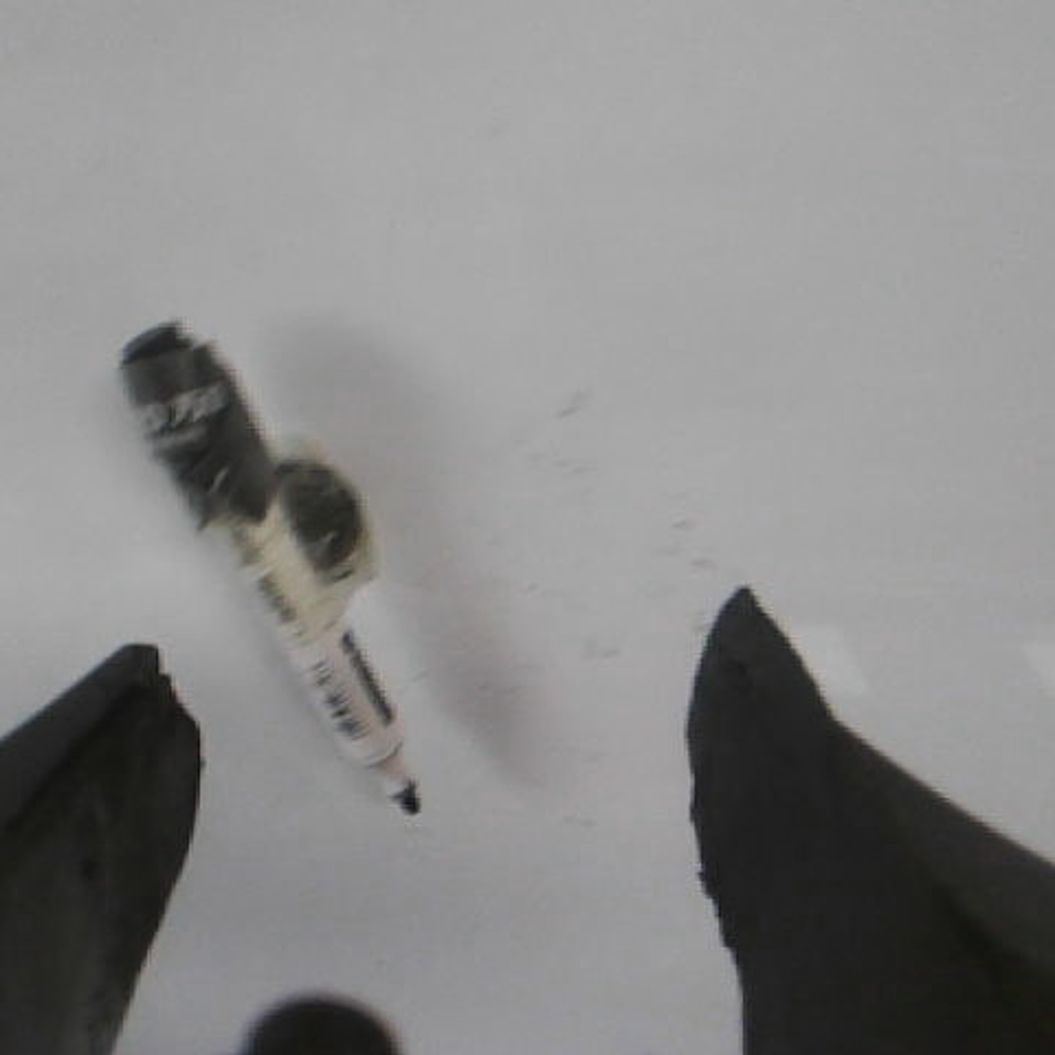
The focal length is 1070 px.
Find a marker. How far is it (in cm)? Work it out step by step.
Position in the image: (271, 561)
Opposite edges: (256, 587), (364, 516)
Apparent span = sqrt((364 - 256)^2 + (587 - 516)^2) = 129 px
Actual span: about 3.2 cm
Distance from the camera = focal length * actual span / apparent span = 1070 * 3.2 / 129 = 26.5 cm
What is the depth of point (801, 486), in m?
0.25
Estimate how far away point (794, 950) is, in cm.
8.8
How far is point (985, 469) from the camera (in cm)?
24.2
